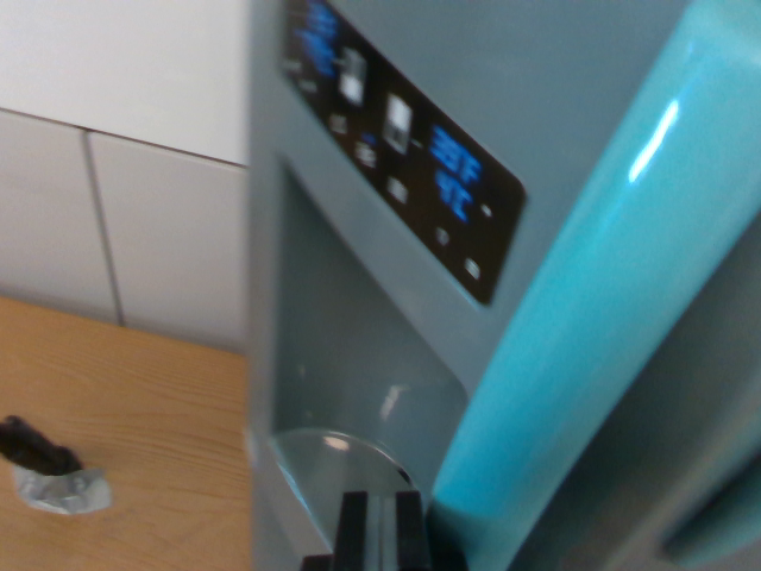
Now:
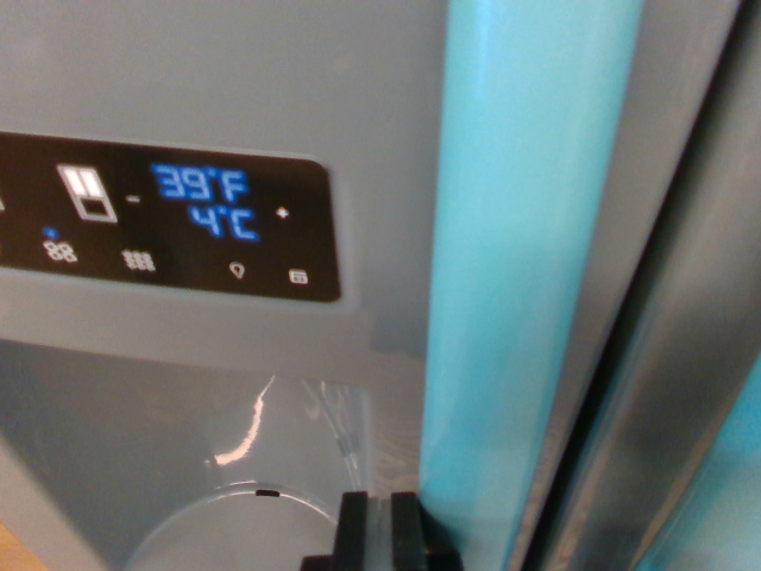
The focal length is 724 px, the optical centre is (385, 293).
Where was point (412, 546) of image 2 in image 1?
on the gripper
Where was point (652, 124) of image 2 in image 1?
out of view
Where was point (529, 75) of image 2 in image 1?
out of view
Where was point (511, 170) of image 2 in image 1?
out of view
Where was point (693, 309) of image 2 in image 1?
out of view
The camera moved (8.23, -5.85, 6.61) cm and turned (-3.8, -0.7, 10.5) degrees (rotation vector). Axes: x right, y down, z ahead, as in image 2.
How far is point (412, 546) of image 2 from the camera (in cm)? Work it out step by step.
Same point in image 1: it moves with the camera, so can't triangulate
Depth by eye ≈ 12.4 cm
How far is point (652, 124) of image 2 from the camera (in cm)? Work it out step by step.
Same point in image 1: out of view, so can't triangulate
Depth by eye ≈ 11.1 cm
